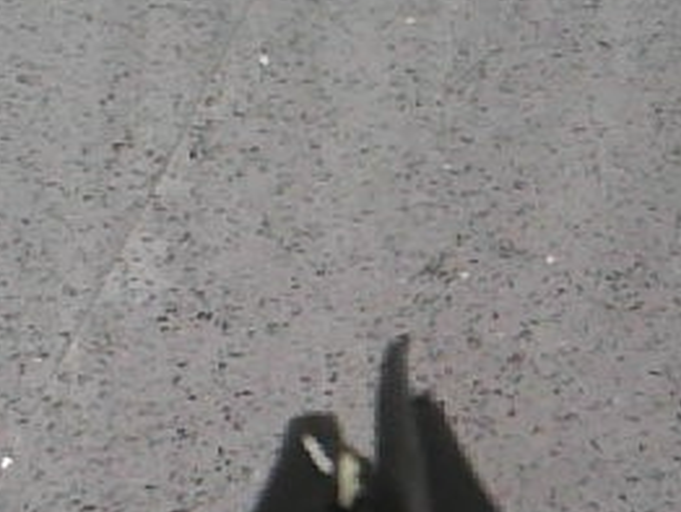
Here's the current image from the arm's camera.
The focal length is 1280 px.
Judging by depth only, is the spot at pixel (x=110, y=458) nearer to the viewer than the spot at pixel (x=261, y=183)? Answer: Yes.
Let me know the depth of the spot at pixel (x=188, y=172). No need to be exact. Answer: Approximately 0.37 m.
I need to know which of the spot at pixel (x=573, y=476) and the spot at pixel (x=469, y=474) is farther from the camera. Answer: The spot at pixel (x=573, y=476).
